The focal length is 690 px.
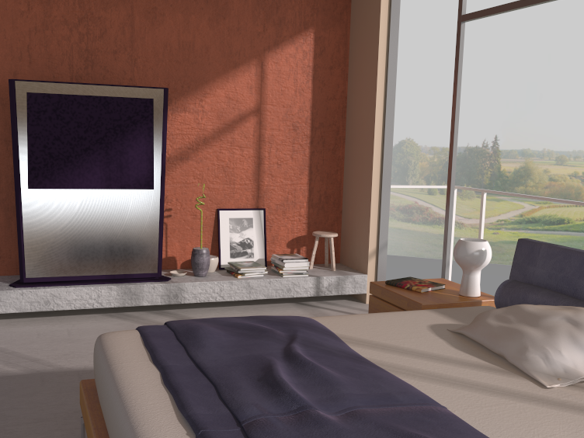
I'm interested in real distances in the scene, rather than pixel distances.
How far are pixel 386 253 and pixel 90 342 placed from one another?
9.07ft

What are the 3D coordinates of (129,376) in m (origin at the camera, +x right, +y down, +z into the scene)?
(-0.61, 0.59, 2.58)

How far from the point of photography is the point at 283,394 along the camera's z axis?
90.7 inches

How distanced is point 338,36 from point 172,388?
15.6 ft

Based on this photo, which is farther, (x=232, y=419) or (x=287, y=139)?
(x=287, y=139)

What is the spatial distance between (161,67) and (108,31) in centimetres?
52

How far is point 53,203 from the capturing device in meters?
5.31

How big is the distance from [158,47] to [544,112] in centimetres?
1803

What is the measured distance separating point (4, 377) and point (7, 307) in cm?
119

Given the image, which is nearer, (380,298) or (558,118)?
(380,298)

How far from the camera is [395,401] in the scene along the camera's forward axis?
2.37 m

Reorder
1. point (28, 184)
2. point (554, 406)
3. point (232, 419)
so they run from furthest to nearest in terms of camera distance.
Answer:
point (28, 184)
point (554, 406)
point (232, 419)

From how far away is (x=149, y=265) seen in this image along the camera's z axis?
5613mm

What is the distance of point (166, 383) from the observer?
2.49 metres

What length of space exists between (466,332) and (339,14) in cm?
410

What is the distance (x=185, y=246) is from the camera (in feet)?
20.3

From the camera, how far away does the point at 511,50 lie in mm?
21578

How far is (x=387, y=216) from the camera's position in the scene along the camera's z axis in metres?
6.24

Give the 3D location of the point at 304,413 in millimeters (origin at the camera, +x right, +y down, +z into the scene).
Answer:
(38, 616, 2176)

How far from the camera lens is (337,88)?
258 inches

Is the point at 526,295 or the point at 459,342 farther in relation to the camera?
the point at 526,295

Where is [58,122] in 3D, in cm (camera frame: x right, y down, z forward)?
(-180, -75, 529)

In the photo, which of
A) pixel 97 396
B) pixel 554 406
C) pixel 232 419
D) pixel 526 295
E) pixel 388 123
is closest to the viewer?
pixel 232 419
